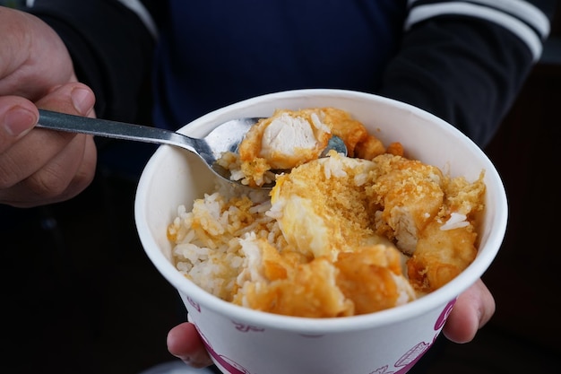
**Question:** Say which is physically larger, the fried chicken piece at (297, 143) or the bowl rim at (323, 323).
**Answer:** bowl rim

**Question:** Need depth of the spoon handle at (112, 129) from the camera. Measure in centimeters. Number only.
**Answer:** 32.1

